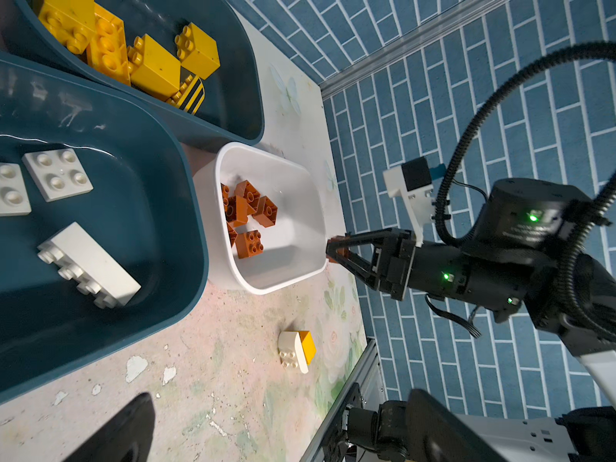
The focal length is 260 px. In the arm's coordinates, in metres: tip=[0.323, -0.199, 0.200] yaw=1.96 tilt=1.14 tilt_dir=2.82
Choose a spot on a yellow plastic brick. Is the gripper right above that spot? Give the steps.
Yellow plastic brick: pixel (108, 49)
Spot straight below the gripper: (72, 369)
Error right in the image ≈ -0.030 m, after correcting for the viewing angle (in raw pixels, the point is right of the landing spot)
Error up in the image ≈ 0.257 m
Image right, in the arm's axes = (cos(yaw), sin(yaw)) = (cos(1.96), sin(1.96)) = (-0.379, 0.925)
Image up, in the arm's axes = (-sin(yaw), cos(yaw)) = (-0.925, -0.379)
Move = error right × image right + error up × image up = -0.030 × (-0.379, 0.925) + 0.257 × (-0.925, -0.379) = (-0.226, -0.125) m
New position = tip + move = (0.323, -0.199) + (-0.226, -0.125) = (0.097, -0.324) m
Distance to move = √((-0.226)² + (-0.125)²) = 0.258 m
Lined up (within 0.02 m)? 0.258 ≥ 0.02, so no
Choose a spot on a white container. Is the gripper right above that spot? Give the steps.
White container: pixel (293, 257)
Spot straight below the gripper: (72, 369)
Error right in the image ≈ 0.295 m
Error up in the image ≈ 0.145 m
Image right, in the arm's axes = (cos(yaw), sin(yaw)) = (cos(1.96), sin(1.96)) = (-0.379, 0.925)
Image up, in the arm's axes = (-sin(yaw), cos(yaw)) = (-0.925, -0.379)
Move = error right × image right + error up × image up = 0.295 × (-0.379, 0.925) + 0.145 × (-0.925, -0.379) = (-0.246, 0.218) m
New position = tip + move = (0.323, -0.199) + (-0.246, 0.218) = (0.077, 0.019) m
Distance to move = √((-0.246)² + 0.218²) = 0.329 m
Lined up (within 0.02 m)? 0.329 ≥ 0.02, so no
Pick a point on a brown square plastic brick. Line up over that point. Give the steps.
Brown square plastic brick: pixel (249, 247)
Spot straight below the gripper: (72, 369)
Error right in the image ≈ 0.166 m
Error up in the image ≈ 0.128 m
Image right, in the arm's axes = (cos(yaw), sin(yaw)) = (cos(1.96), sin(1.96)) = (-0.379, 0.925)
Image up, in the arm's axes = (-sin(yaw), cos(yaw)) = (-0.925, -0.379)
Move = error right × image right + error up × image up = 0.166 × (-0.379, 0.925) + 0.128 × (-0.925, -0.379) = (-0.181, 0.105) m
New position = tip + move = (0.323, -0.199) + (-0.181, 0.105) = (0.142, -0.094) m
Distance to move = √((-0.181)² + 0.105²) = 0.209 m
Lined up already (within 0.02 m)? 0.209 ≥ 0.02, so no
